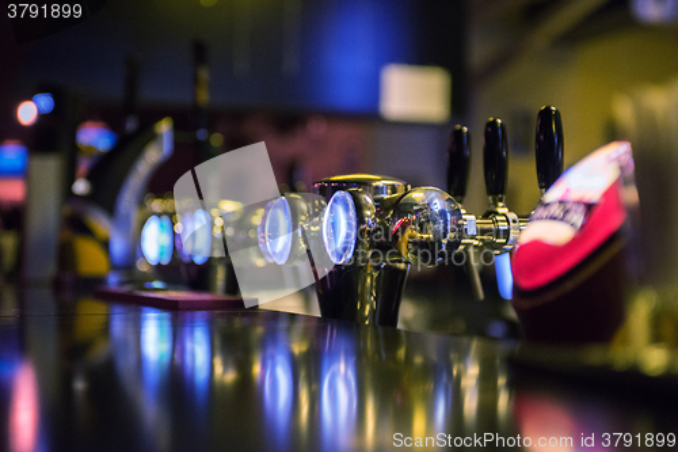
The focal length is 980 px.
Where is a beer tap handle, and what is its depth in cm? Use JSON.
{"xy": [548, 147], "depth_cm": 105.6}
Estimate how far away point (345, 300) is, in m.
1.113
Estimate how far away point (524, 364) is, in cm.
77.7
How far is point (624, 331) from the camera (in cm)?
66.7
